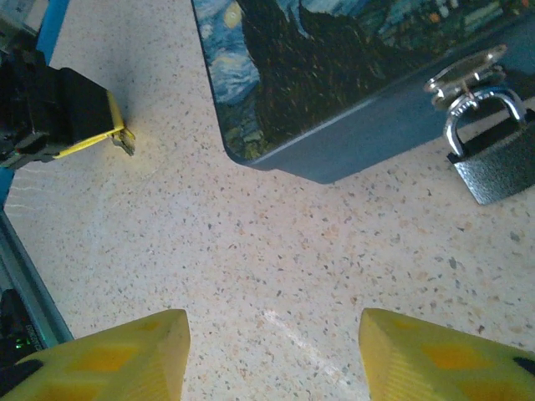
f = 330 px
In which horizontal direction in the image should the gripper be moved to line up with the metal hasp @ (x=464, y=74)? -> right
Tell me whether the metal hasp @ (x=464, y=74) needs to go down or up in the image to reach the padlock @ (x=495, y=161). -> down
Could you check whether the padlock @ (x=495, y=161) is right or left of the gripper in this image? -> right
